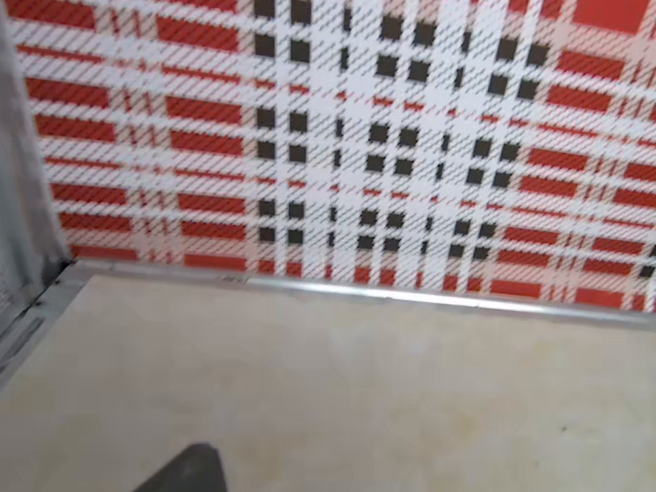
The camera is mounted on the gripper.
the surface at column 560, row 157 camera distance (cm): 47.2
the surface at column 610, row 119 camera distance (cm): 43.7
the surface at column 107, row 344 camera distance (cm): 50.2
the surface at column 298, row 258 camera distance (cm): 59.7
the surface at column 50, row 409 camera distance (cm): 45.4
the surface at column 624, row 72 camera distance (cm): 40.5
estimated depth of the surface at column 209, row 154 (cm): 52.5
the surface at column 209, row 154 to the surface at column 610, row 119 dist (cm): 41.5
